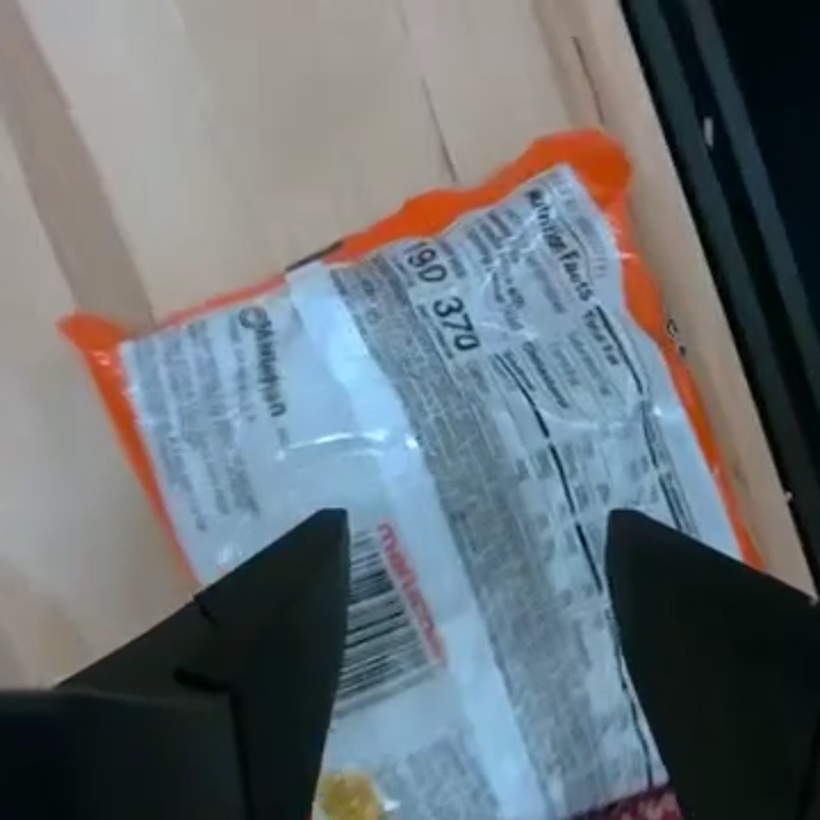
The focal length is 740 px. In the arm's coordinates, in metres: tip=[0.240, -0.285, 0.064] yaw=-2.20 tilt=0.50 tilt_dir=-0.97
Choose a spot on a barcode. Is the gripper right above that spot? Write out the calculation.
Barcode: pixel (386, 657)
Where the gripper would land: (434, 535)
Offset right in the picture ≈ -0.009 m
Offset up in the picture ≈ -0.023 m
Picture right, in the arm's axes = (cos(yaw), sin(yaw)) = (cos(-2.20), sin(-2.20)) = (-0.589, -0.808)
Picture up, in the arm's axes = (-sin(yaw), cos(yaw)) = (0.808, -0.589)
Move = offset right × picture right + offset up × picture up = -0.009 × (-0.589, -0.808) + (-0.023) × (0.808, -0.589) = (-0.013, 0.021) m
Goal = tip + move = (0.240, -0.285) + (-0.013, 0.021) = (0.227, -0.264) m
Length of the move = √((-0.013)² + 0.021²) = 0.025 m
Lined up (within 0.02 m)? 0.025 ≥ 0.02, so no
